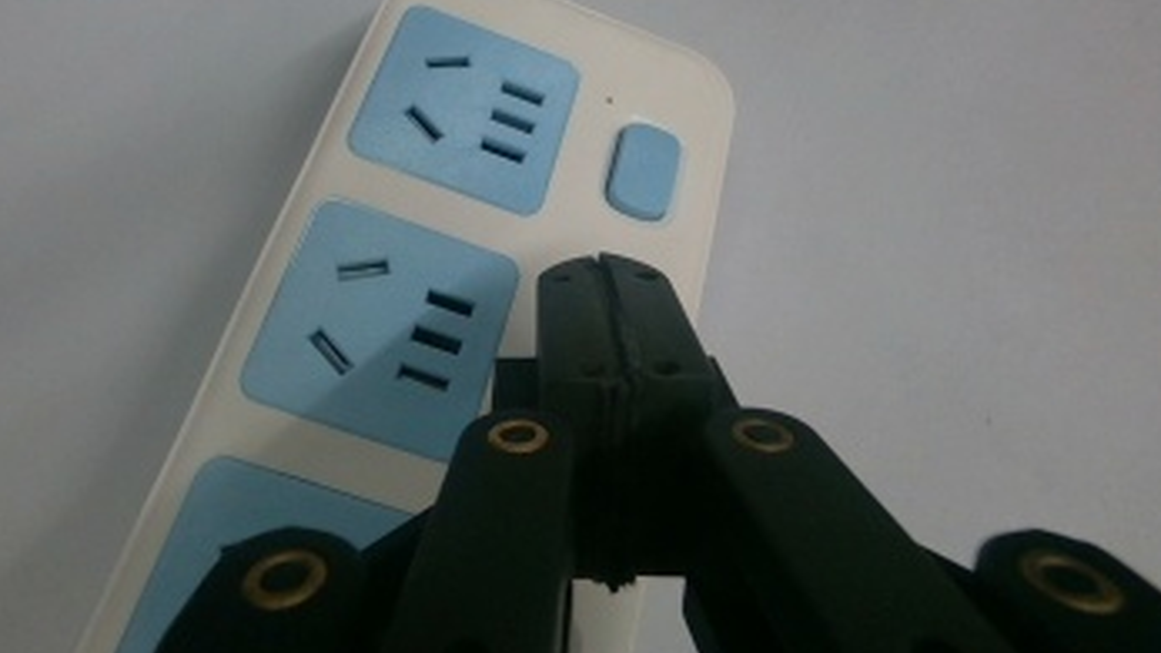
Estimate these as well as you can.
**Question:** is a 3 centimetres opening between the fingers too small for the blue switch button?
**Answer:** No

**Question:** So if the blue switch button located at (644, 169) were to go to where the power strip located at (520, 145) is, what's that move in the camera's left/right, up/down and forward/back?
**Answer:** Left by 2.2 centimetres, up by 0.4 centimetres and back by 0.3 centimetres

